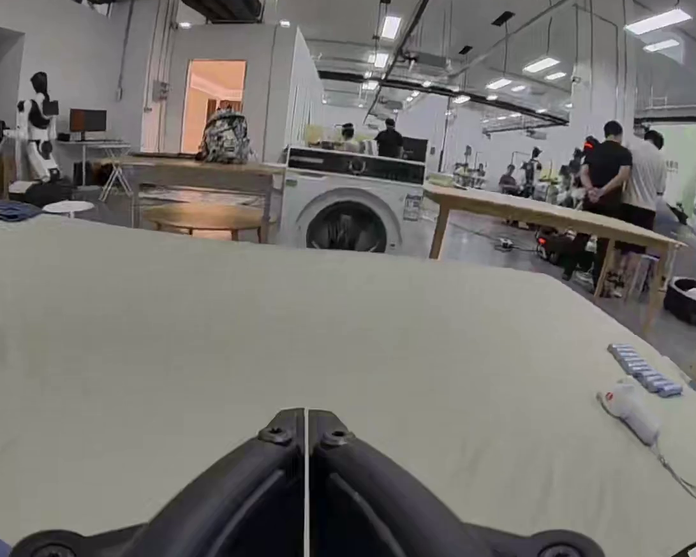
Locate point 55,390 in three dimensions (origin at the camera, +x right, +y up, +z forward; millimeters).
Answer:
(-331, -137, 314)

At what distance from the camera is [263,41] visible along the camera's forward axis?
540.9cm

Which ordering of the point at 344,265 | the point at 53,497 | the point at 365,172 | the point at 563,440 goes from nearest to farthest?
1. the point at 53,497
2. the point at 563,440
3. the point at 344,265
4. the point at 365,172

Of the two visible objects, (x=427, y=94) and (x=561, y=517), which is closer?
(x=561, y=517)

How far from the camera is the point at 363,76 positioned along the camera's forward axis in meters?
7.853

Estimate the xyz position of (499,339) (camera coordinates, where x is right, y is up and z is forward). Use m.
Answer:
(0.278, -0.112, 0.629)

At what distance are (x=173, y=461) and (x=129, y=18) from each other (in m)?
7.164

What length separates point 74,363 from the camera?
14.43 inches

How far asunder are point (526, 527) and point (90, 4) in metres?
7.631

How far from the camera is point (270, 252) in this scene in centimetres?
95.1

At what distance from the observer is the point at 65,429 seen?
27.2 cm

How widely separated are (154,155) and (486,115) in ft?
26.116

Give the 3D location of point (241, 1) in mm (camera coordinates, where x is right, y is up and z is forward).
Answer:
(-1583, 4389, 4457)

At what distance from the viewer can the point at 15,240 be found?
0.669 meters

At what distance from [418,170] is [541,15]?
22.389 ft

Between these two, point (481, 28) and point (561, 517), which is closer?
point (561, 517)

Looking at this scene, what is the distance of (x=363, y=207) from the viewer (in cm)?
152.4

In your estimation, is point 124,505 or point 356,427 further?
point 356,427

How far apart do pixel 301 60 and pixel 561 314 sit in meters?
7.109

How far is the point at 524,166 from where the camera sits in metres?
6.316

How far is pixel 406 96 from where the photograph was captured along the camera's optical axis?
25.341ft

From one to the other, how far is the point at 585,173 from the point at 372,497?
380.6 cm

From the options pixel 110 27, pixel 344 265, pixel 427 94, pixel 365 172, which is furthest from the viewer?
pixel 427 94
